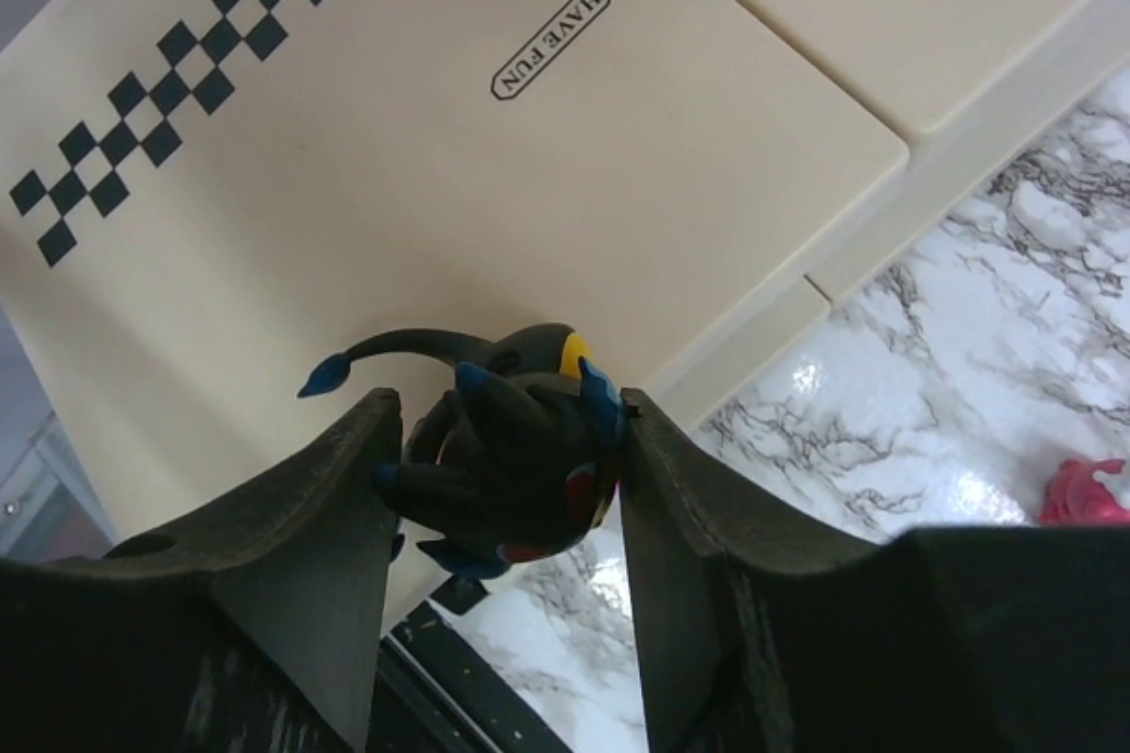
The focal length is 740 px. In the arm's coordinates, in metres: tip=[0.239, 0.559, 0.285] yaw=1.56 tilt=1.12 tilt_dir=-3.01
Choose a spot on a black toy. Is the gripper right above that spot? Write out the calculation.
Black toy: pixel (506, 465)
Spot straight below the gripper: (508, 406)
Offset right in the picture ≈ 0.006 m
Offset up in the picture ≈ -0.012 m
Picture right, in the arm's axes = (cos(yaw), sin(yaw)) = (cos(1.56), sin(1.56)) = (0.011, 1.000)
Picture up, in the arm's axes = (-sin(yaw), cos(yaw)) = (-1.000, 0.011)
Move = offset right * picture right + offset up * picture up = 0.006 * (0.011, 1.000) + (-0.012) * (-1.000, 0.011) = (0.012, 0.006) m
Goal = tip + move = (0.239, 0.559) + (0.012, 0.006) = (0.251, 0.565) m
Length of the move = sqrt(0.012^2 + 0.006^2) = 0.013 m
Lined up (within 0.02 m)? 0.013 < 0.02, so yes
